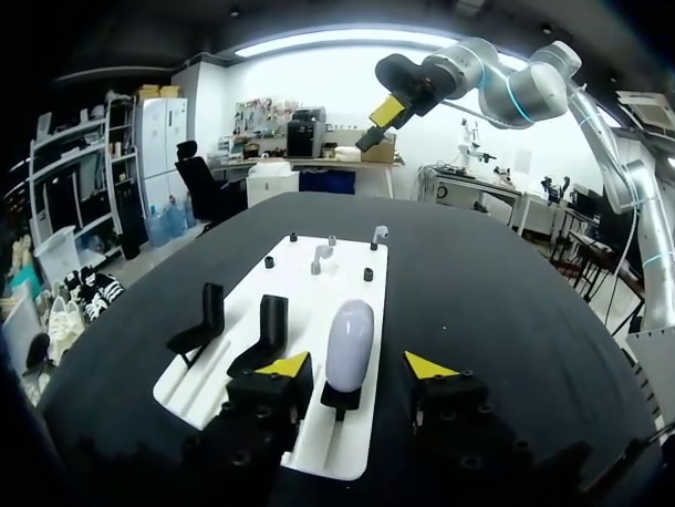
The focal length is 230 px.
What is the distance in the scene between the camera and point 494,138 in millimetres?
2234

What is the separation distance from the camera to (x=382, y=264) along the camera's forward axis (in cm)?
29.3

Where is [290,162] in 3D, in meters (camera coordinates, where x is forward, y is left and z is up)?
(2.572, 0.568, 1.074)

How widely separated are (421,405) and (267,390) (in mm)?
56

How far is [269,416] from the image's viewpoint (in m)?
0.061

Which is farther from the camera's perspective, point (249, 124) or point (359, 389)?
point (249, 124)

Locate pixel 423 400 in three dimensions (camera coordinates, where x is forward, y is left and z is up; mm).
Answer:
(67, -30, -52)

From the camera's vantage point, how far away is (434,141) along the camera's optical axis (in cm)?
250.3

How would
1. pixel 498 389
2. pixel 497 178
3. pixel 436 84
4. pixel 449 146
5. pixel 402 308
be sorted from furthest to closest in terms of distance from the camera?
1. pixel 449 146
2. pixel 497 178
3. pixel 436 84
4. pixel 402 308
5. pixel 498 389

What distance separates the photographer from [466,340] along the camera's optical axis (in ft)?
0.592

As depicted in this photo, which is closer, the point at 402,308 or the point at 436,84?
the point at 402,308

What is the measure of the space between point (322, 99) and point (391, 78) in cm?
300.4

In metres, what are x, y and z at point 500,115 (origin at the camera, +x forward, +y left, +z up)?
(0.286, -0.280, 0.254)

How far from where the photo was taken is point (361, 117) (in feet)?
8.644

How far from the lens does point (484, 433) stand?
0.149 ft

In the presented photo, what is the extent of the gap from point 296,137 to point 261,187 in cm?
84.7

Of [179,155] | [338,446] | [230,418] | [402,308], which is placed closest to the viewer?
[230,418]

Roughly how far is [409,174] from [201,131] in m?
3.106

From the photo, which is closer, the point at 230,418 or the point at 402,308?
the point at 230,418

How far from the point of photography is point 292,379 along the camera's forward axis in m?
0.081

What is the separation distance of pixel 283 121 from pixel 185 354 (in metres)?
3.437

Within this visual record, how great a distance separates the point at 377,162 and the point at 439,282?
2.299 m

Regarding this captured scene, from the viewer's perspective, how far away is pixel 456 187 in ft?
8.846
